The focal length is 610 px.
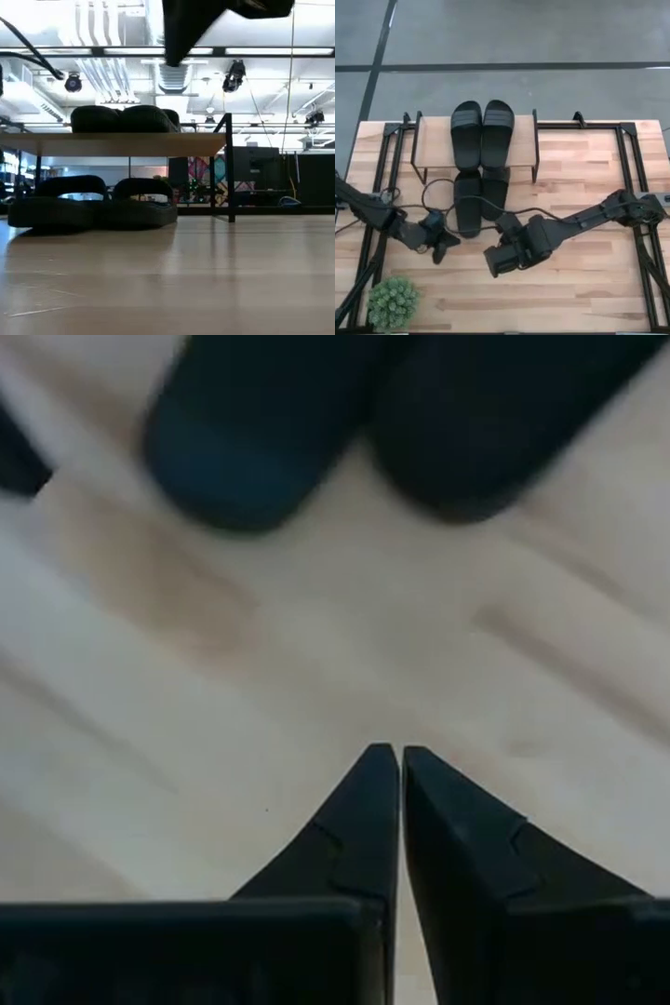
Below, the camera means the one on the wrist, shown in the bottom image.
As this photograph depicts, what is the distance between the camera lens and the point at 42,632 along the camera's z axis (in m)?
0.28

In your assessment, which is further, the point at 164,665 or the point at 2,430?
the point at 164,665

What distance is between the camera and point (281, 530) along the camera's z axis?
27.6cm

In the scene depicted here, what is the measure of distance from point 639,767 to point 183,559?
21.9cm

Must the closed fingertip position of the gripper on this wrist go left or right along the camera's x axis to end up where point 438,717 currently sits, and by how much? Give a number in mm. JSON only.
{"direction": "right", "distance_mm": 31}

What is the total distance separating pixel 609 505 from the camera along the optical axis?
0.26m

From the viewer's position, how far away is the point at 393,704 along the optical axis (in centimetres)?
26.3

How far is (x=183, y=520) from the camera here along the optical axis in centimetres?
28.1

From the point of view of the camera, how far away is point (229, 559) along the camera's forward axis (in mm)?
277

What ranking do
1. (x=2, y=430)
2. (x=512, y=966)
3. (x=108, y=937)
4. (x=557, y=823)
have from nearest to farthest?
(x=108, y=937) → (x=512, y=966) → (x=2, y=430) → (x=557, y=823)

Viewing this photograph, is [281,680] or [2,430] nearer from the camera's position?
[2,430]

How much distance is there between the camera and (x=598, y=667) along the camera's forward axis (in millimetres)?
257

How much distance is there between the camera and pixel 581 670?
257 millimetres

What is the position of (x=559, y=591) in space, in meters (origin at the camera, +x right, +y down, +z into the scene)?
(0.098, -0.035, 0.262)

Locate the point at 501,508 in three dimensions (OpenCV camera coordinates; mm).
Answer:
(74, -71, 267)

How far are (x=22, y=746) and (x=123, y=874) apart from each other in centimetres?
7.3

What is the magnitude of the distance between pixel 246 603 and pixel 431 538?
0.286ft

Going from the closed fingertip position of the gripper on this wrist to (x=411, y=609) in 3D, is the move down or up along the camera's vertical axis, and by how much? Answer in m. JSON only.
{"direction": "up", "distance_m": 0.045}

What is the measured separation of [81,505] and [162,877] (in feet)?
0.57

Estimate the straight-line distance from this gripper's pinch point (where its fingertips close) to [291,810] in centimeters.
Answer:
16.3

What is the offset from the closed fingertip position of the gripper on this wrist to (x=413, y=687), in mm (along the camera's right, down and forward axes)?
(20, -10, 154)

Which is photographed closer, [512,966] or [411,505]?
[512,966]

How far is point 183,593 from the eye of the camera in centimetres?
27.7

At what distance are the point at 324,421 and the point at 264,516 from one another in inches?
1.93

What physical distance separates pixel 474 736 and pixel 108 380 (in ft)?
0.78

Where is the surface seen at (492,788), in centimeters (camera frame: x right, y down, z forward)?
(6.7, 5.0, 25.6)

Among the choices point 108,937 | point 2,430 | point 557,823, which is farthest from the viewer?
point 557,823
